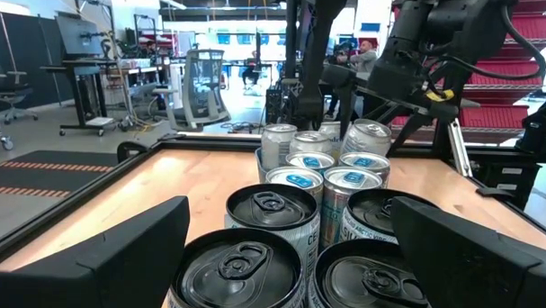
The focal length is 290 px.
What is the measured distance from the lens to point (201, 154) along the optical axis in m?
0.842

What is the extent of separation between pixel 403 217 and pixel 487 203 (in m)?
0.590

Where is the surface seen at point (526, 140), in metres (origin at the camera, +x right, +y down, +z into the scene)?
(0.678, -0.035, 0.776)

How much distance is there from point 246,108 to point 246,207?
408.6 cm

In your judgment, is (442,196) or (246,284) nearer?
(246,284)

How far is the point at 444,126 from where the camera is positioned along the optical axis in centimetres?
79.1

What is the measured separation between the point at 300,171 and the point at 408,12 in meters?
0.257

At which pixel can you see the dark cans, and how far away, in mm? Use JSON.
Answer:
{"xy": [277, 216], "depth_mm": 175}

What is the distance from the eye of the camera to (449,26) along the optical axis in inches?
13.14

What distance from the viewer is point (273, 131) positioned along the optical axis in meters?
0.450

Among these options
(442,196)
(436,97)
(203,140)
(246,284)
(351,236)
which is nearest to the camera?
(246,284)

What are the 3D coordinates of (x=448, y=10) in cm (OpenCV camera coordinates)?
(20.0, -16.3, 33.1)

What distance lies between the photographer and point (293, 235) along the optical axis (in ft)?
0.532

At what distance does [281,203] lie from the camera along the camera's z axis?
187 millimetres

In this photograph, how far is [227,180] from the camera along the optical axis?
0.669 meters

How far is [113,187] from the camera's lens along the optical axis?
0.617 meters

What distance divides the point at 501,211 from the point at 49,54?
19.363 feet

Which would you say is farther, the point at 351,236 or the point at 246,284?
the point at 351,236
